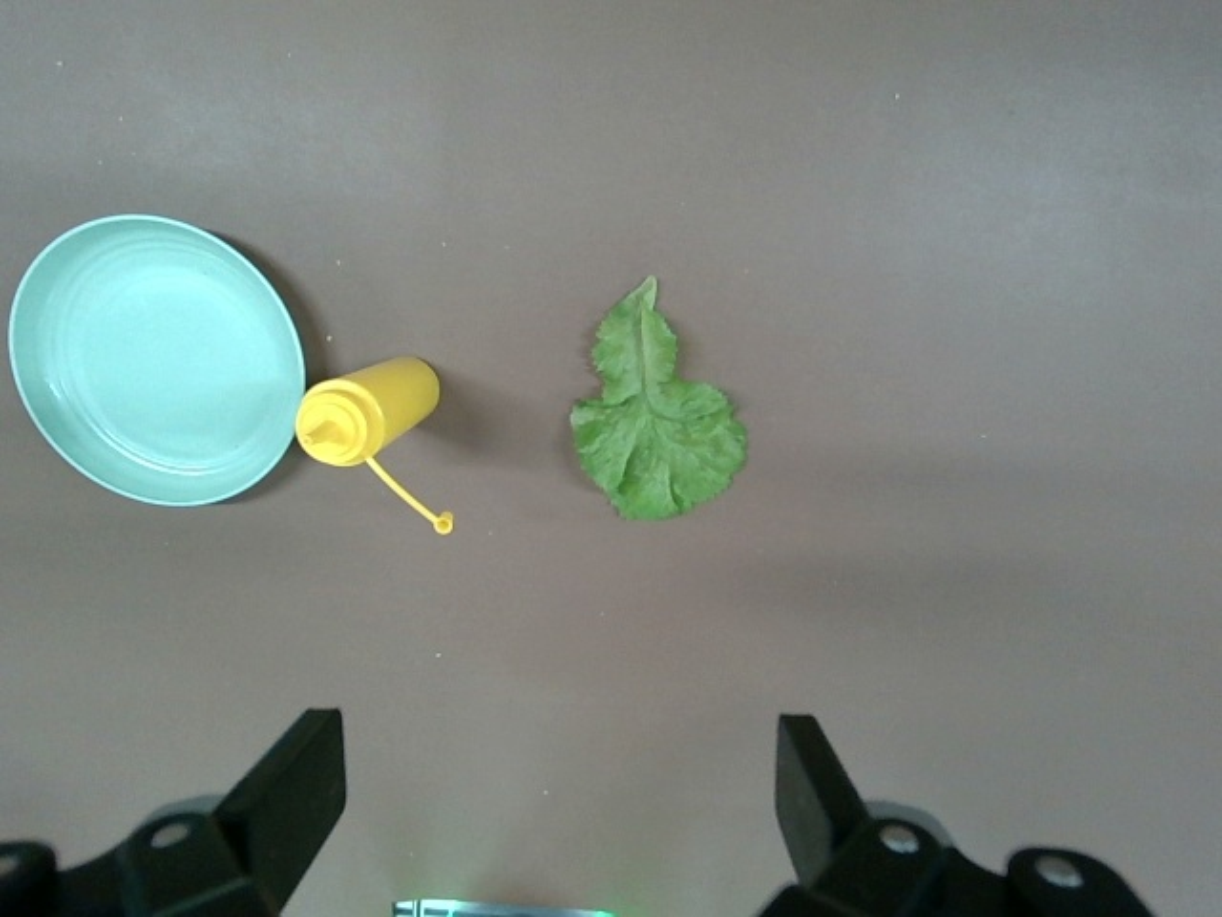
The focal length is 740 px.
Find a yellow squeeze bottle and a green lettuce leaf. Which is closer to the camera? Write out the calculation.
Yellow squeeze bottle: at (358, 411), depth ≈ 38.4 cm
Green lettuce leaf: at (659, 440), depth ≈ 53.2 cm
Depths: 38.4 < 53.2
Closer: yellow squeeze bottle
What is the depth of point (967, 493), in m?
0.551
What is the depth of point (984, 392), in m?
0.532
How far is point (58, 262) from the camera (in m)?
0.488
